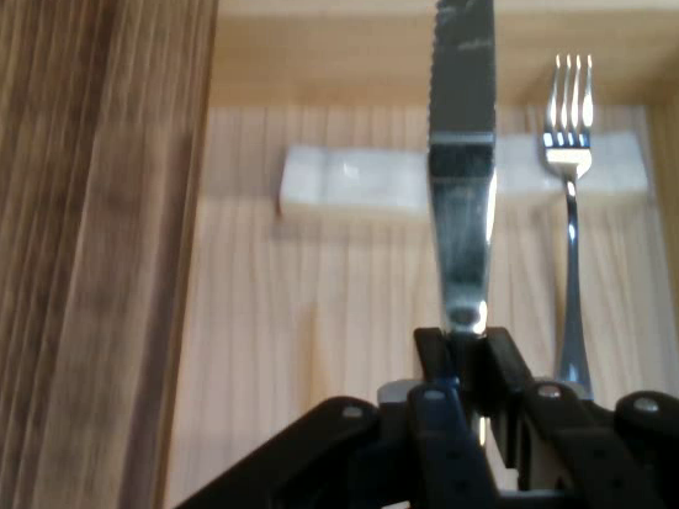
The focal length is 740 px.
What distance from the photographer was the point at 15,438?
306 mm

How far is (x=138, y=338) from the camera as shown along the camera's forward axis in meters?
0.320

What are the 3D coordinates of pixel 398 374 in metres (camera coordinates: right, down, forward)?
(0.033, 0.067, 0.419)

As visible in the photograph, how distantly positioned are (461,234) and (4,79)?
298mm

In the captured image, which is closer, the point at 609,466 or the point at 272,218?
the point at 609,466

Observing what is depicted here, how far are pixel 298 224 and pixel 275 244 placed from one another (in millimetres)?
19

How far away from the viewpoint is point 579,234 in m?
0.442

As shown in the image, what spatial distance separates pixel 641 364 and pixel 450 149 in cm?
30.0

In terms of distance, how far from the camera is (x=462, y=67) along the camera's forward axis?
161 millimetres

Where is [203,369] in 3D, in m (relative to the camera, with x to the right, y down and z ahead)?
(-0.077, 0.065, 0.426)

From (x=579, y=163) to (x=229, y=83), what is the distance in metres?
0.217

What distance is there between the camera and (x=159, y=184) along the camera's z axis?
1.143ft

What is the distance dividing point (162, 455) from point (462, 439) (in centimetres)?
22.0

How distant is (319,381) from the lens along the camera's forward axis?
1.377ft

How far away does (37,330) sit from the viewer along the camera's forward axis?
12.74 inches

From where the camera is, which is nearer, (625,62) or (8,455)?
(8,455)

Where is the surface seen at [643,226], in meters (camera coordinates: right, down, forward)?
(0.178, -0.017, 0.442)

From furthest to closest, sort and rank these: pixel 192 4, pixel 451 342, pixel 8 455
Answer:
1. pixel 192 4
2. pixel 8 455
3. pixel 451 342

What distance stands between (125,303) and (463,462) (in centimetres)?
24.3

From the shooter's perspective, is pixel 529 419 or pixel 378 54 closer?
pixel 529 419

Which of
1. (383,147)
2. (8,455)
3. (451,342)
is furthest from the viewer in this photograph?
(383,147)

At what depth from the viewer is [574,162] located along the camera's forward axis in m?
0.434

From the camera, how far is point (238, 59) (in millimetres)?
445
